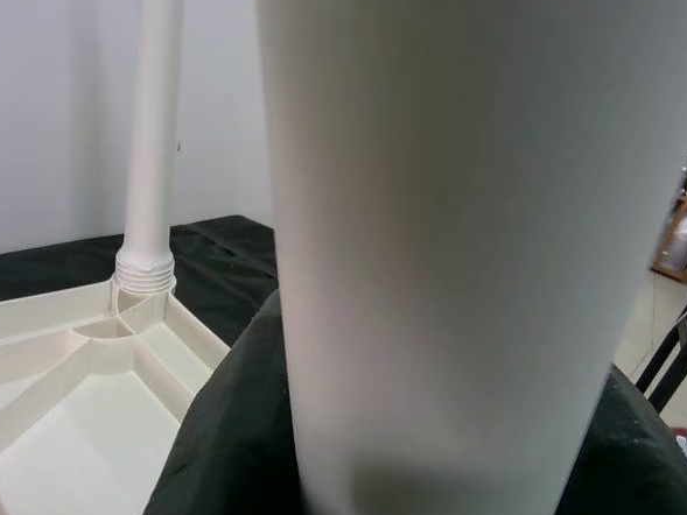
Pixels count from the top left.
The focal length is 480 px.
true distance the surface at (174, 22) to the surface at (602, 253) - 38.3 centimetres
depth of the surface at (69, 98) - 45.3 centimetres
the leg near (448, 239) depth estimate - 5.0 centimetres
